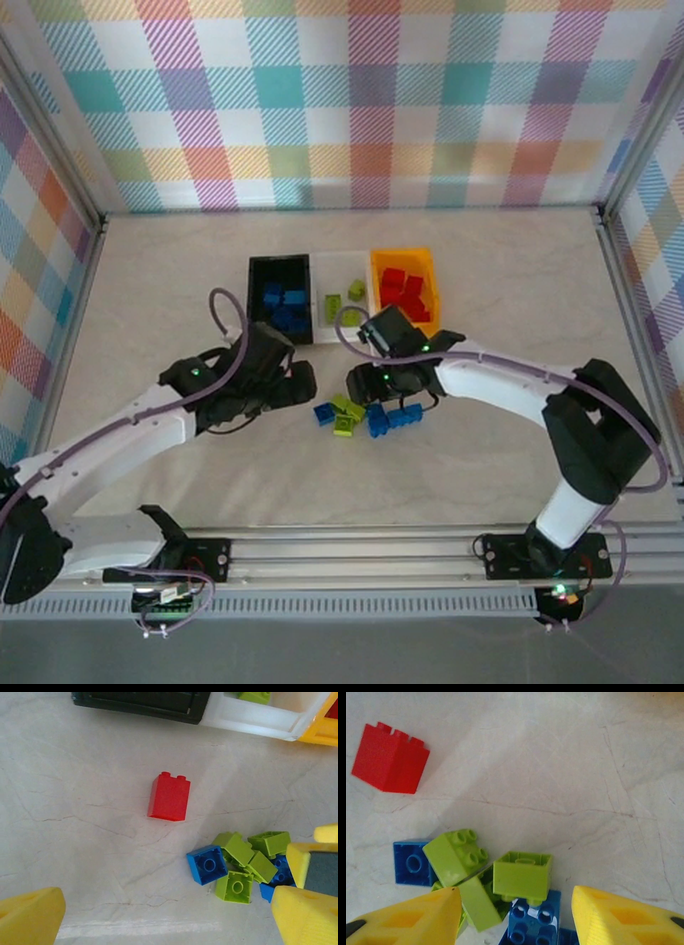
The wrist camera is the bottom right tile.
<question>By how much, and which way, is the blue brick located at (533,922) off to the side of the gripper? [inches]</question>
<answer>Right by 0.5 inches.</answer>
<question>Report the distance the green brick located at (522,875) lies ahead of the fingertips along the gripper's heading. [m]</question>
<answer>0.023 metres.</answer>
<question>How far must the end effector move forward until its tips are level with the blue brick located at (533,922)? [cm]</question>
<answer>1.9 centimetres.</answer>
